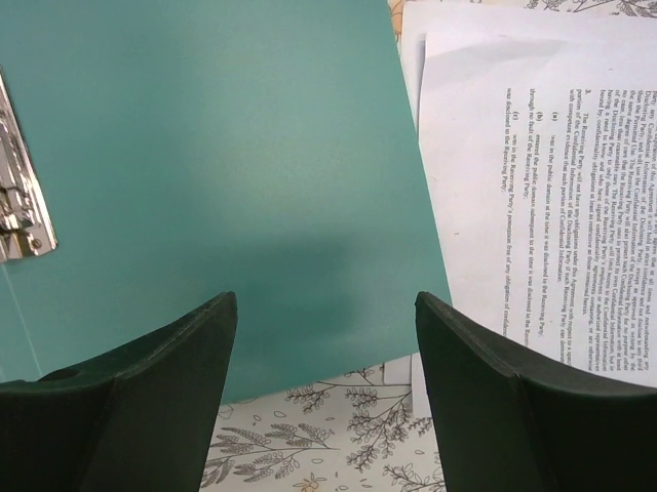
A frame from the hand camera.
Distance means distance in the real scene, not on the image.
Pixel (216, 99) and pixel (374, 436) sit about 210mm from each other.
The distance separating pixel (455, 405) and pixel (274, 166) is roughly 155mm.
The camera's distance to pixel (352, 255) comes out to 225mm.
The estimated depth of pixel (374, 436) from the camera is 237mm.
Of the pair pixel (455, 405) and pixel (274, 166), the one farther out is pixel (274, 166).
